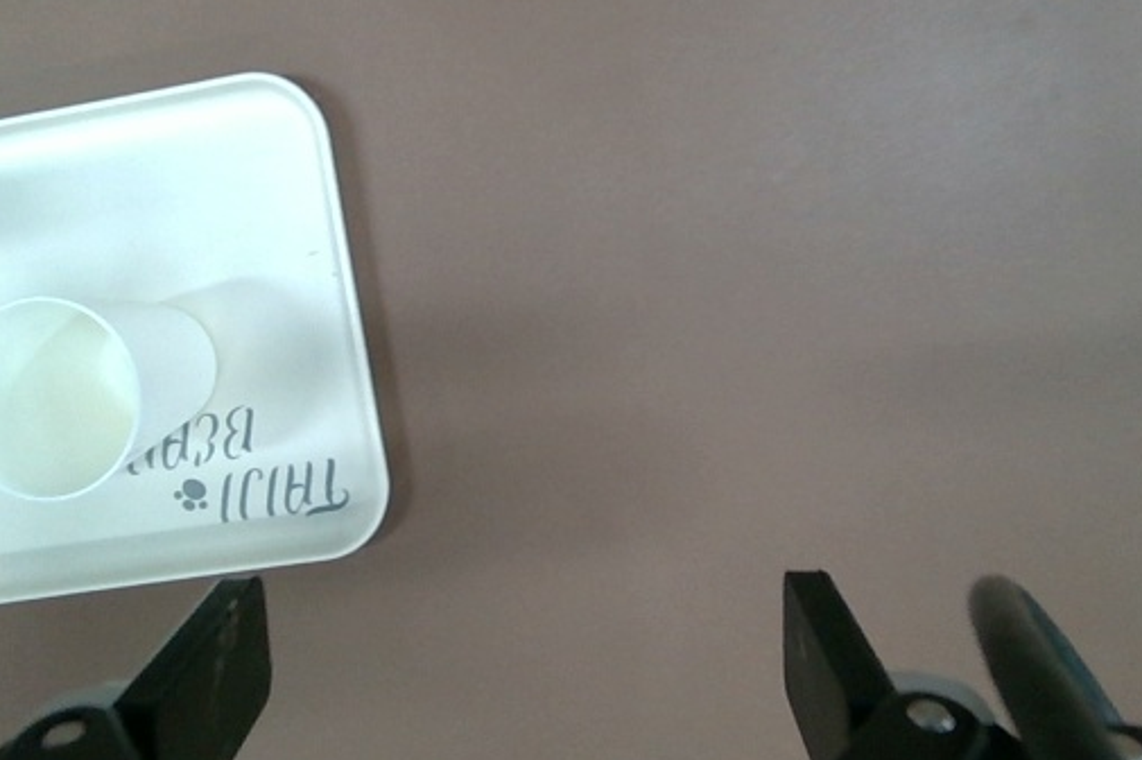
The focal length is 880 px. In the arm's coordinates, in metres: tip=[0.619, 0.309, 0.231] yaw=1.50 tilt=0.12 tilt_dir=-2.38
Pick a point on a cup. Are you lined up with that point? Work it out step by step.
Cup: pixel (66, 387)
Where the gripper would land: (600, 386)
Error right in the image ≈ -0.226 m
Error up in the image ≈ 0.005 m
Image right, in the arm's axes = (cos(yaw), sin(yaw)) = (cos(1.50), sin(1.50)) = (0.071, 0.997)
Image up, in the arm's axes = (-sin(yaw), cos(yaw)) = (-0.997, 0.071)
Move = error right * image right + error up * image up = -0.226 * (0.071, 0.997) + 0.005 * (-0.997, 0.071) = (-0.021, -0.225) m
Target = tip + move = (0.619, 0.309) + (-0.021, -0.225) = (0.598, 0.084) m
Distance to move = sqrt((-0.021)^2 + (-0.225)^2) = 0.226 m
Lined up (within 0.02 m)? 0.226 >= 0.02, so no
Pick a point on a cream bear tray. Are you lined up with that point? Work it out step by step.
Cream bear tray: pixel (186, 197)
Where the gripper would land: (600, 386)
Error right in the image ≈ -0.185 m
Error up in the image ≈ 0.086 m
Image right, in the arm's axes = (cos(yaw), sin(yaw)) = (cos(1.50), sin(1.50)) = (0.071, 0.997)
Image up, in the arm's axes = (-sin(yaw), cos(yaw)) = (-0.997, 0.071)
Move = error right * image right + error up * image up = -0.185 * (0.071, 0.997) + 0.086 * (-0.997, 0.071) = (-0.099, -0.178) m
Target = tip + move = (0.619, 0.309) + (-0.099, -0.178) = (0.520, 0.131) m
Distance to move = sqrt((-0.099)^2 + (-0.178)^2) = 0.204 m
Lined up (within 0.02 m)? 0.204 >= 0.02, so no
